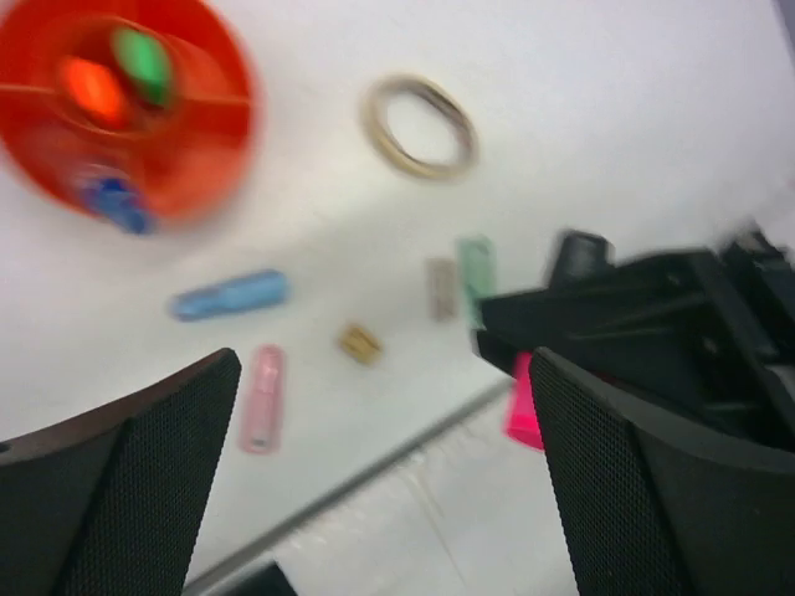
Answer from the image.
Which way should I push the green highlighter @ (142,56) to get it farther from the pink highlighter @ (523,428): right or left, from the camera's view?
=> left
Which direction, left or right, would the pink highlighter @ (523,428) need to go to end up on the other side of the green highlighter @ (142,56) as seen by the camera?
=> left
